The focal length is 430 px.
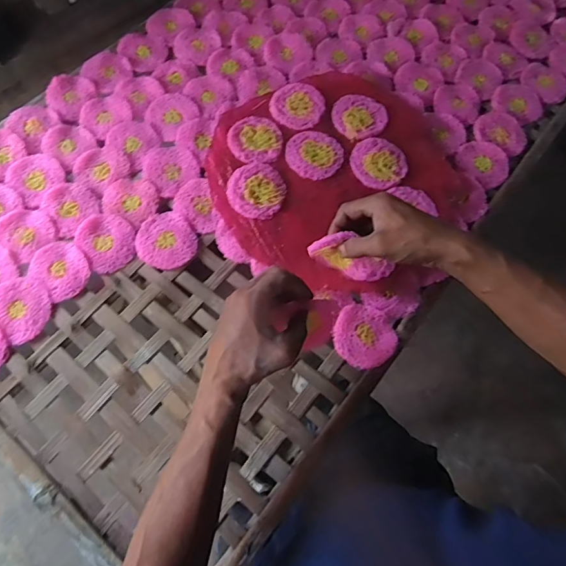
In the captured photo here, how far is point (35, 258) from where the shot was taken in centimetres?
51.1

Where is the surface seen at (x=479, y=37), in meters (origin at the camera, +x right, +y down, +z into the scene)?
(0.320, -0.411, 0.723)

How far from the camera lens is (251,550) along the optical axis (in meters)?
0.46

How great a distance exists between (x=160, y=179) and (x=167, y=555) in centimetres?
43.0

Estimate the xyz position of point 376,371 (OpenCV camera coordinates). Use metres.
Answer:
(0.107, 0.104, 0.541)

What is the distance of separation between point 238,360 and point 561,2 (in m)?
0.85

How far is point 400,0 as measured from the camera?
723 millimetres

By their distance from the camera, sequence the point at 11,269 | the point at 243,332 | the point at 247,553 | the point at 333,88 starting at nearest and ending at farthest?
the point at 243,332 → the point at 247,553 → the point at 11,269 → the point at 333,88

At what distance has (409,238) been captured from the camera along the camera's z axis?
44.0cm

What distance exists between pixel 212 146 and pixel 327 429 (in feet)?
1.30

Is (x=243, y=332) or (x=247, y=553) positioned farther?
(x=247, y=553)

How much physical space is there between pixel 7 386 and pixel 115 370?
12.3 centimetres

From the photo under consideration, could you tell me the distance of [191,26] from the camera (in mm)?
654

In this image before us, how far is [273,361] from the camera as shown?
1.312 feet

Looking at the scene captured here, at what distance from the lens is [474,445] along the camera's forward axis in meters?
1.43

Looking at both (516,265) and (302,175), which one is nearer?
(516,265)

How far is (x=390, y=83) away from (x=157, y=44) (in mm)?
377

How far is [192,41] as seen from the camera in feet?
2.11

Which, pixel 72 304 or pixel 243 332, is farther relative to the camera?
pixel 72 304

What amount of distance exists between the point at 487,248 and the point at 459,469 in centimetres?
118.5

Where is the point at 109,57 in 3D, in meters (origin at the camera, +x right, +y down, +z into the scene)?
(-0.276, -0.359, 0.622)

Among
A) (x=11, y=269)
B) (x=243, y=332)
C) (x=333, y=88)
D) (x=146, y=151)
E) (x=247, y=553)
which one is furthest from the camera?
(x=333, y=88)

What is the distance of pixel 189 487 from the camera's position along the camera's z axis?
0.37 m
